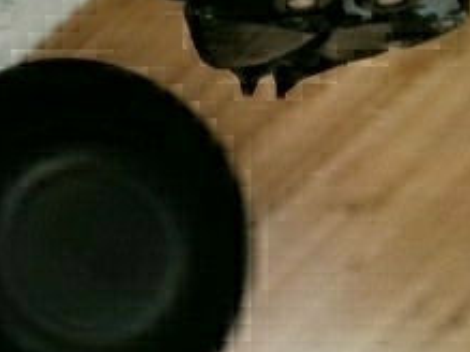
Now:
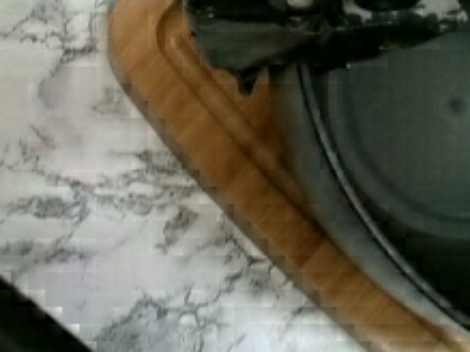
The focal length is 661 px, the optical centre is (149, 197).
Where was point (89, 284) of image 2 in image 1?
out of view
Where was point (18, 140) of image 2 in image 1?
out of view
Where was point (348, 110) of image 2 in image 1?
[10, 258]
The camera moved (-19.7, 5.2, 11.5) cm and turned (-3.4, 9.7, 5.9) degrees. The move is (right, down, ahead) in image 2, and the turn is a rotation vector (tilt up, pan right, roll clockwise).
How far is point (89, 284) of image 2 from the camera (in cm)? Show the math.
In image 1: out of view, so can't triangulate
Estimated depth ≈ 23.7 cm
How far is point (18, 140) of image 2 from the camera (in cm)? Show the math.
In image 1: out of view, so can't triangulate
Estimated depth ≈ 24.2 cm
